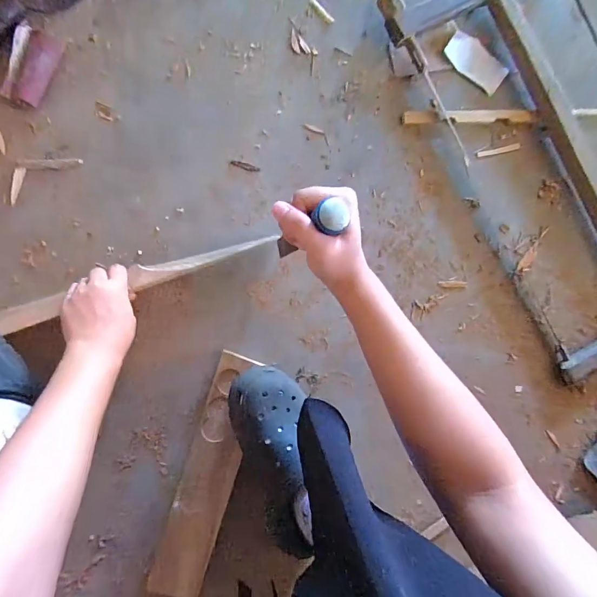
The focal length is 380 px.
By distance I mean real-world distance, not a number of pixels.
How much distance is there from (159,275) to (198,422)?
210 millimetres

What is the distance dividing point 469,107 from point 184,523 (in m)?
0.719

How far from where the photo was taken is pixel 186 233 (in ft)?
1.747

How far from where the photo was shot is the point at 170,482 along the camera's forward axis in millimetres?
526

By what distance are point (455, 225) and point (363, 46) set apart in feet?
0.971

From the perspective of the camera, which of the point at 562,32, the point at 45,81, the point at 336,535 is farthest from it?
the point at 562,32

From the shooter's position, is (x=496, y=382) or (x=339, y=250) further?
(x=496, y=382)

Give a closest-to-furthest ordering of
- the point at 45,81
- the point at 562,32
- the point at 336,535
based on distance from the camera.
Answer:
the point at 336,535 → the point at 45,81 → the point at 562,32

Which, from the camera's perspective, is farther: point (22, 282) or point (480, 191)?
point (480, 191)

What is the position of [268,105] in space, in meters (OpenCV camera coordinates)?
(-0.043, -0.275, 0.540)

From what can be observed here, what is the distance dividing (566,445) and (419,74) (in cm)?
59.2

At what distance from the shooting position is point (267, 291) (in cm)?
54.6

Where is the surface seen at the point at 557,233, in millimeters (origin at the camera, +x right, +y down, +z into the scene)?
(397, -99, 582)

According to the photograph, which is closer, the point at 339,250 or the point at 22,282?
the point at 339,250

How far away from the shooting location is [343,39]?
0.551 metres

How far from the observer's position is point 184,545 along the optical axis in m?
0.511

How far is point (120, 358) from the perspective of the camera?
40.6cm

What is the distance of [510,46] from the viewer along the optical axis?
56.3cm

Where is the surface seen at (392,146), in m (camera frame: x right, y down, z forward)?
(0.138, -0.224, 0.559)

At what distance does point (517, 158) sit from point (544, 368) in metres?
0.321

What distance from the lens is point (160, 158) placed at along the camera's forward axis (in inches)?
20.99

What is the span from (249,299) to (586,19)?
655mm

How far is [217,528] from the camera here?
513 mm
